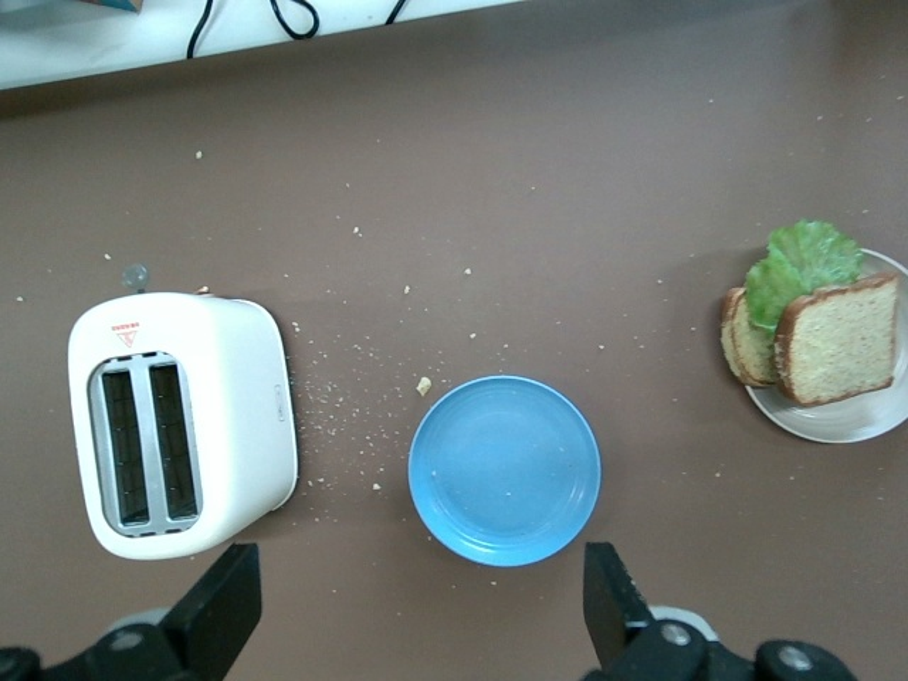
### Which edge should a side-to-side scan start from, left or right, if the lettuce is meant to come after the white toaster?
Left

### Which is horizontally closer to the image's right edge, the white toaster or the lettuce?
The lettuce

